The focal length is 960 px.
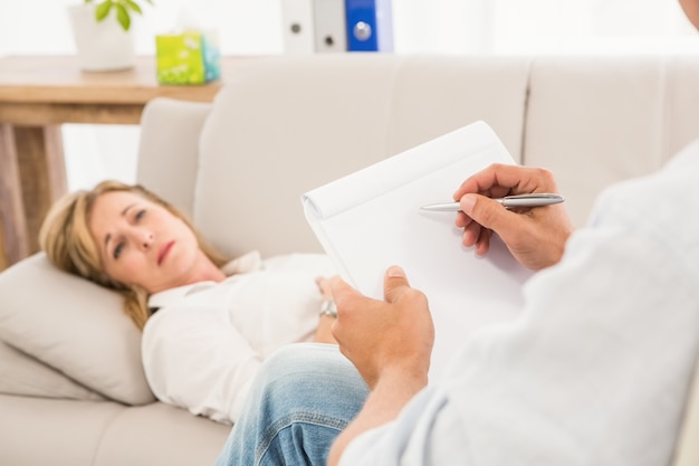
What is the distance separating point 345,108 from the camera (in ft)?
6.26

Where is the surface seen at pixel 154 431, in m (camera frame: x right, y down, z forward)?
(-0.33, 0.34, 1.61)

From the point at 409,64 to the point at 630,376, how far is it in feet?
4.69

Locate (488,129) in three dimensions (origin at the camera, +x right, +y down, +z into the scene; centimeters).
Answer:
(18, -13, 121)

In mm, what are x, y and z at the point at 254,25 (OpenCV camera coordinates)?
(-309, -672, 3092)

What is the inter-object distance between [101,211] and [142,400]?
16.4 inches

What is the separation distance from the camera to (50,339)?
5.58 ft

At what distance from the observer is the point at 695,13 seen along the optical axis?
0.66 metres

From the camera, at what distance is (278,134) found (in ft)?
6.37

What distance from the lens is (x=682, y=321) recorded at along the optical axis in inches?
22.0

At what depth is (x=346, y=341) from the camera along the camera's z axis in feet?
3.10

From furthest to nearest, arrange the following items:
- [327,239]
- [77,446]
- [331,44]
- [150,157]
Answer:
[331,44]
[150,157]
[77,446]
[327,239]

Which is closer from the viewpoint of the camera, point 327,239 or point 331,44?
point 327,239

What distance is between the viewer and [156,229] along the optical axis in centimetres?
187

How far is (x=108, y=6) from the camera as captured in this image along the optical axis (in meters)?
2.50

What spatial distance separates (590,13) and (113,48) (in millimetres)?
1328

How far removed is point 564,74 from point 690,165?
1.27 m

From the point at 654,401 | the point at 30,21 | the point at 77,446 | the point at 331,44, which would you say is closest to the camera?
the point at 654,401

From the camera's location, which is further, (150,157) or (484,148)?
(150,157)

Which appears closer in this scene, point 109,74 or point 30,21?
point 109,74

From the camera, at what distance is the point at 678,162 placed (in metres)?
0.59

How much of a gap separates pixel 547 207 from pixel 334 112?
0.84 m

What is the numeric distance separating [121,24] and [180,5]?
656 mm
